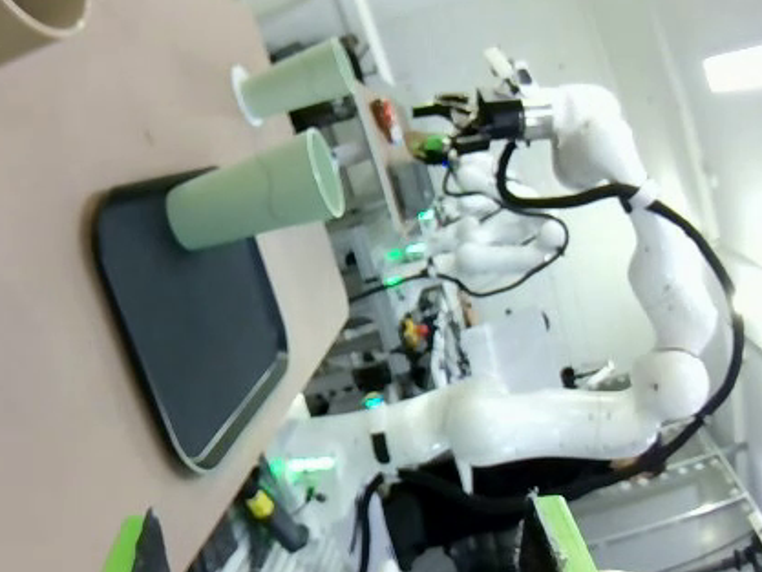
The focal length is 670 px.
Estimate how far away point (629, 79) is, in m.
4.242
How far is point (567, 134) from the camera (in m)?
1.000
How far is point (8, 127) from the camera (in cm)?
44.1
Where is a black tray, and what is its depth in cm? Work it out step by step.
Location: (196, 313)
Edges: (147, 180), (242, 430)
Span in the image = √((242 - 147)² + (430 - 180)²) = 267 px
Actual span ≈ 26.3 cm
Distance from the camera = focal length × actual span / span in the image = 670 × 26.3 / 267 = 66.0 cm
